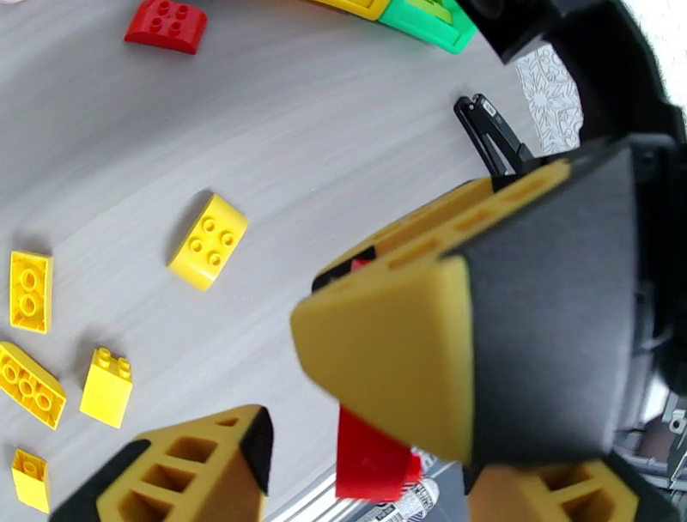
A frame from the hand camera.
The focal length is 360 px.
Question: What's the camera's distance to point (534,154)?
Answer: 21.0 inches

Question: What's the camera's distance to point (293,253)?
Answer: 11.2 inches

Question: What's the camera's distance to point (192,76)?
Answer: 8.8 inches

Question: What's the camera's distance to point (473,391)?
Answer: 1.9 inches

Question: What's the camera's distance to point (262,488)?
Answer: 3.1 inches

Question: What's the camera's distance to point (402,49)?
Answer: 13.6 inches

